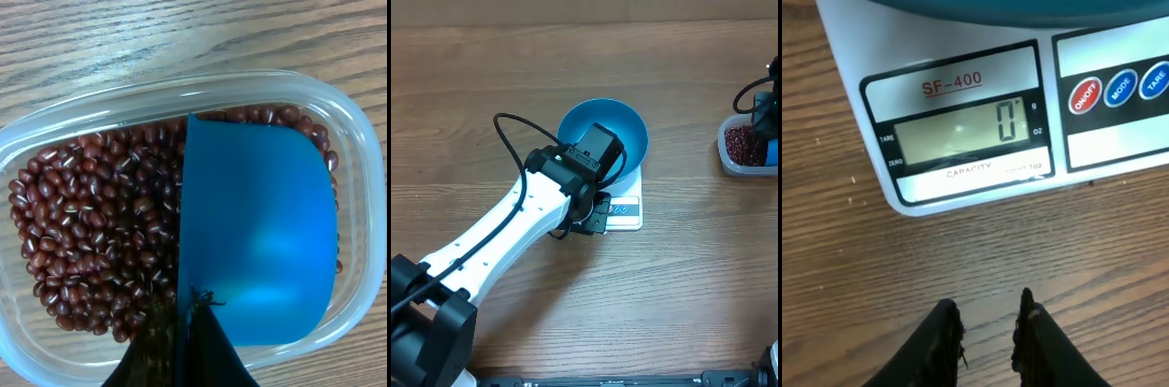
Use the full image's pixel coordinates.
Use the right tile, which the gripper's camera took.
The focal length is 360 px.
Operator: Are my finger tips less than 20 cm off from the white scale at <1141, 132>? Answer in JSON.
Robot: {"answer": true}
